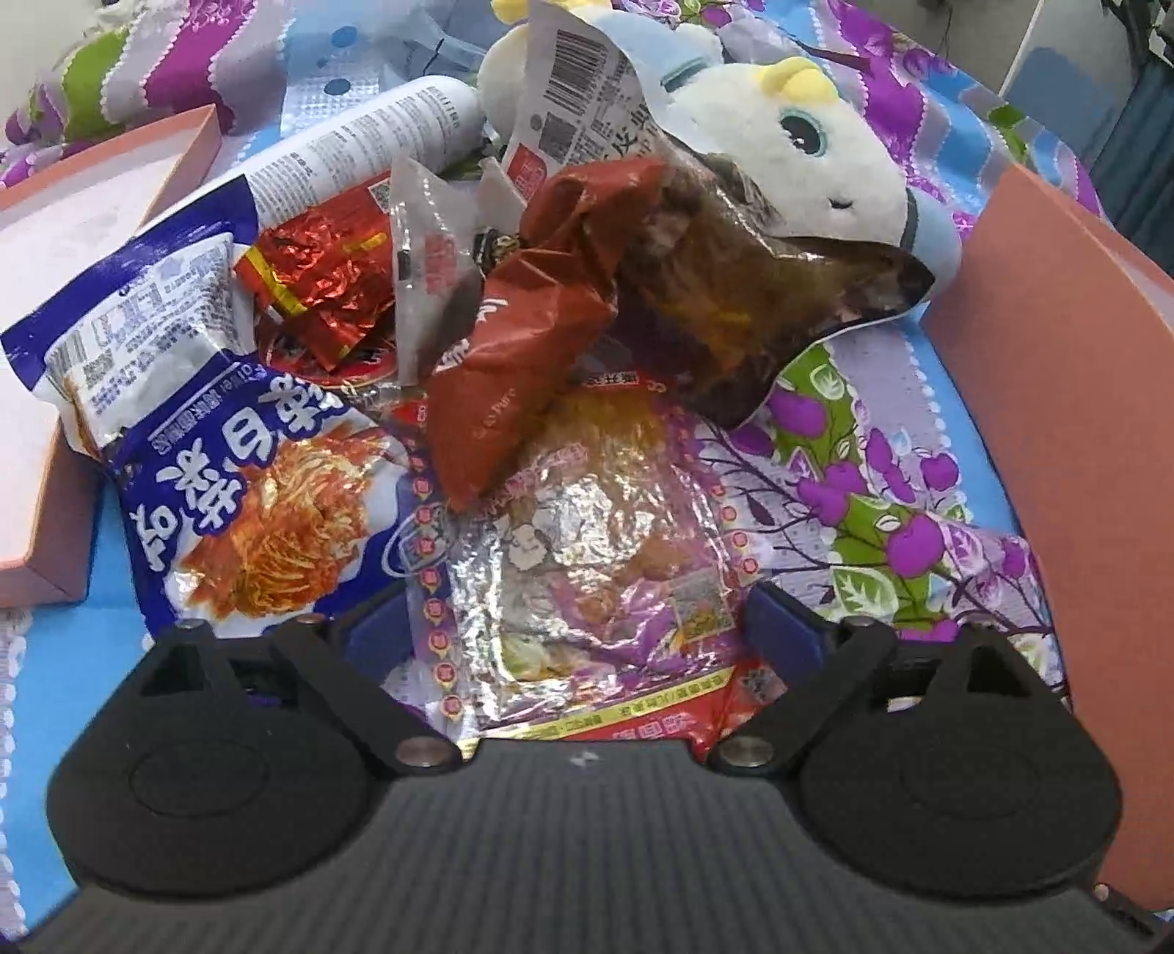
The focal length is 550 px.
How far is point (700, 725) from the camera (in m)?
0.132
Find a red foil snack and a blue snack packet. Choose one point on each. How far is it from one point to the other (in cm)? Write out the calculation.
Red foil snack: at (548, 299), depth: about 15.6 cm
Blue snack packet: at (271, 505), depth: about 14.3 cm
Difference across the image: about 10.2 cm
Depth difference = 15.6 - 14.3 = 1.3 cm
Straight-line distance = sqrt(difference across the image^2 + depth difference^2) = sqrt(10.2^2 + 1.3^2) = 10.3 cm
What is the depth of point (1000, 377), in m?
0.213
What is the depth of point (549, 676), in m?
0.136
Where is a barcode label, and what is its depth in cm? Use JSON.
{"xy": [580, 57], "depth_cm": 16.6}
